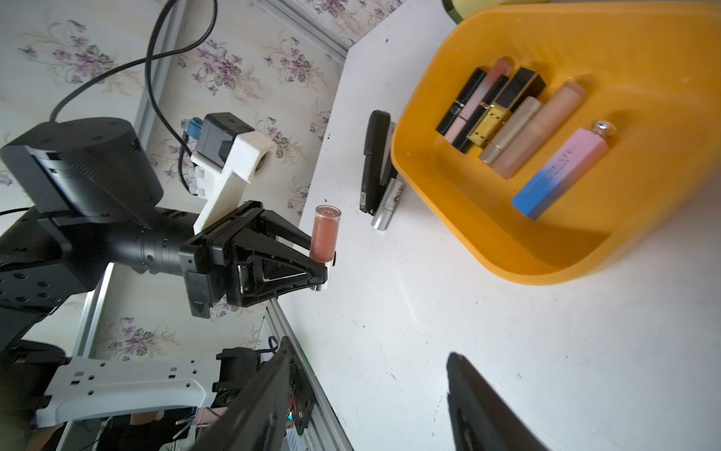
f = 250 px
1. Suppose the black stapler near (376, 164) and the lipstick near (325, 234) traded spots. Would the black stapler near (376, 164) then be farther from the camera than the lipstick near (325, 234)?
no
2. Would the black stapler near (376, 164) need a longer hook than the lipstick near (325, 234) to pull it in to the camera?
yes
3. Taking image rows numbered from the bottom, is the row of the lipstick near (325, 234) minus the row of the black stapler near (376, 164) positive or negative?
negative
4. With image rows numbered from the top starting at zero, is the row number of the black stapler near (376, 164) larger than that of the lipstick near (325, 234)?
no
